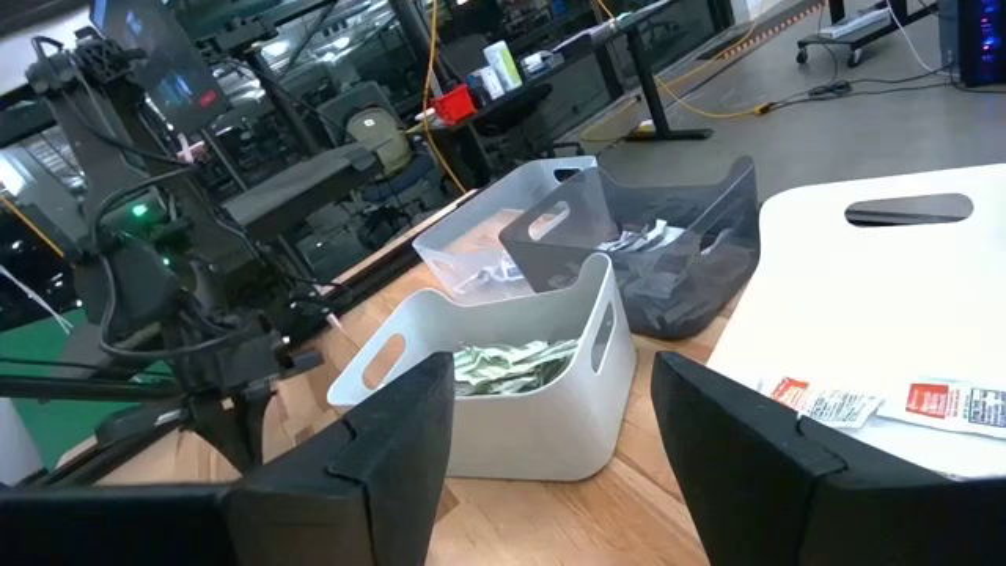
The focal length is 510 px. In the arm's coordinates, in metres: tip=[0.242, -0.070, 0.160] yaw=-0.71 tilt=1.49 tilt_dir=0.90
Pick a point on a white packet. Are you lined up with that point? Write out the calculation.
White packet: pixel (940, 403)
Spot straight below the gripper: below the picture
Offset right in the picture ≈ 0.133 m
Offset up in the picture ≈ 0.103 m
Picture right, in the arm's axes = (cos(yaw), sin(yaw)) = (cos(-0.71), sin(-0.71)) = (0.758, -0.652)
Picture up, in the arm's axes = (-sin(yaw), cos(yaw)) = (0.652, 0.758)
Move = offset right · picture right + offset up · picture up = 0.133 · (0.758, -0.652) + 0.103 · (0.652, 0.758) = (0.168, -0.009) m
Goal = tip + move = (0.242, -0.070) + (0.168, -0.009) = (0.410, -0.079) m
Distance to move = √(0.168² + (-0.009)²) = 0.168 m
Lined up (within 0.02 m)? 0.168 ≥ 0.02, so no
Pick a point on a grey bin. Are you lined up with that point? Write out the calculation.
Grey bin: pixel (682, 277)
Spot straight below the gripper: below the picture
Offset right in the picture ≈ 0.058 m
Offset up in the picture ≈ 0.235 m
Picture right, in the arm's axes = (cos(yaw), sin(yaw)) = (cos(-0.71), sin(-0.71)) = (0.758, -0.652)
Picture up, in the arm's axes = (-sin(yaw), cos(yaw)) = (0.652, 0.758)
Move = offset right · picture right + offset up · picture up = 0.058 · (0.758, -0.652) + 0.235 · (0.652, 0.758) = (0.197, 0.140) m
Goal = tip + move = (0.242, -0.070) + (0.197, 0.140) = (0.439, 0.070) m
Distance to move = √(0.197² + 0.140²) = 0.242 m
Lined up (within 0.02 m)? 0.242 ≥ 0.02, so no
